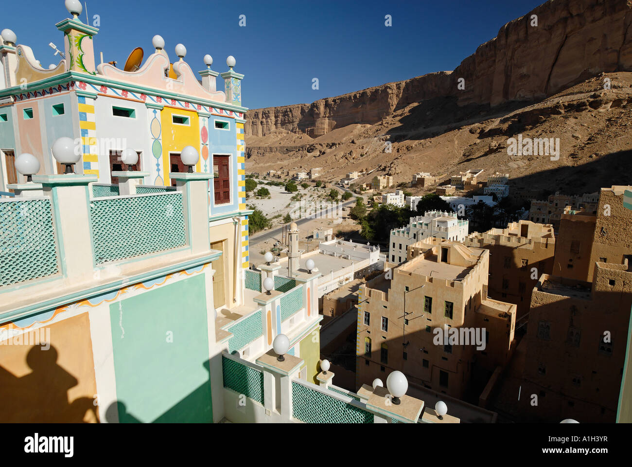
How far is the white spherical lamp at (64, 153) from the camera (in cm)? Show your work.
Edges: (66, 136), (66, 174)
Actual size ≈ 34.0 cm
Size in pixels = 174 - 136 = 38 px
Focal length ≈ 360 px
Distance from the camera = focal length · actual size / size in pixels = 360 · 34.0 / 38 = 322.1 cm
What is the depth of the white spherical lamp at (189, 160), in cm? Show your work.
Edges: (189, 145), (189, 172)
Actual size ≈ 32.6 cm
Size in pixels = 172 - 145 = 27 px
Distance from the camera = focal length · actual size / size in pixels = 360 · 32.6 / 27 = 434.7 cm
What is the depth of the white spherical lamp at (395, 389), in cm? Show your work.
Edges: (389, 373), (400, 404)
Actual size ≈ 32.0 cm
Size in pixels = √((400 - 389)² + (404 - 373)²) = 33 px
Distance from the camera = focal length · actual size / size in pixels = 360 · 32.0 / 33 = 349.1 cm
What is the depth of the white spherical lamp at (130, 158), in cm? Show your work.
Edges: (129, 148), (129, 171)
Actual size ≈ 33.4 cm
Size in pixels = 171 - 148 = 23 px
Distance from the camera = focal length · actual size / size in pixels = 360 · 33.4 / 23 = 522.8 cm
